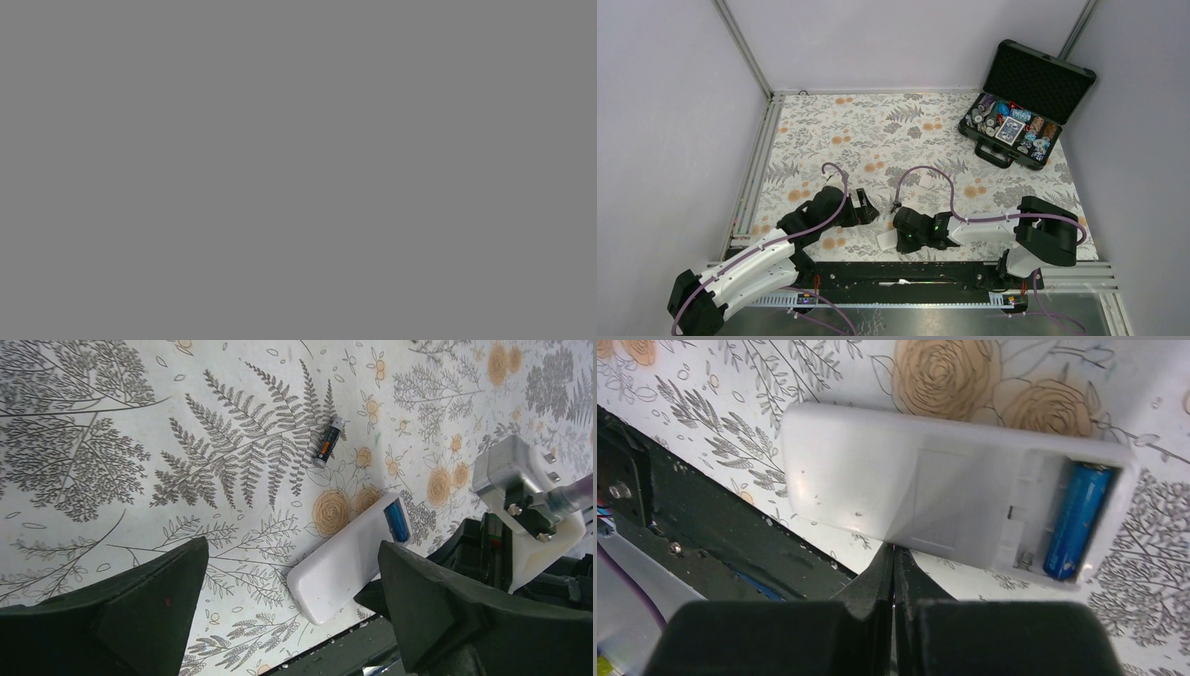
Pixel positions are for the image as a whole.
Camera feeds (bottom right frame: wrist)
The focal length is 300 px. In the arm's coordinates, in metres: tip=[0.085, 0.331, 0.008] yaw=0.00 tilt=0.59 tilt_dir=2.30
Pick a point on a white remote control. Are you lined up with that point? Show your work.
White remote control: pixel (905, 484)
Spot straight below the gripper: (897, 544)
Gap right in the image ≈ 0.011 m
Gap up in the image ≈ 0.041 m
Image right, in the arm's axes = (cos(yaw), sin(yaw)) = (cos(0.00), sin(0.00)) = (1.000, 0.000)
Image up, in the arm's axes = (-sin(yaw), cos(yaw)) = (0.000, 1.000)
Move = gap right × image right + gap up × image up = 0.011 × (1.000, 0.000) + 0.041 × (0.000, 1.000) = (0.011, 0.041) m
Goal = tip + move = (0.085, 0.331) + (0.011, 0.041) = (0.096, 0.372) m
Distance to move = √(0.011² + 0.041²) = 0.042 m
Lined up (within 0.02 m)? 0.042 ≥ 0.02, so no
